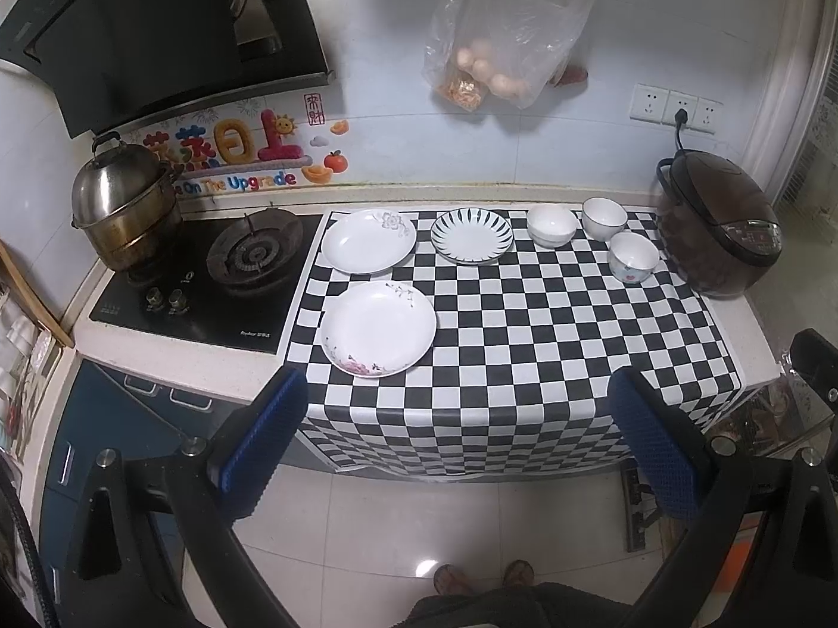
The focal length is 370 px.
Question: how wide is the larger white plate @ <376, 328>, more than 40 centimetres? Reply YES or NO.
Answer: NO.

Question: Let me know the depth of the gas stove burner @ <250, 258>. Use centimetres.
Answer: 75.3 centimetres.

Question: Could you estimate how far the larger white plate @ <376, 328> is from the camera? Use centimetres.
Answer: 64.3 centimetres.

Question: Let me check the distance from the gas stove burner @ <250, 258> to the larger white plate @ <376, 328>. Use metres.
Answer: 0.371 metres.

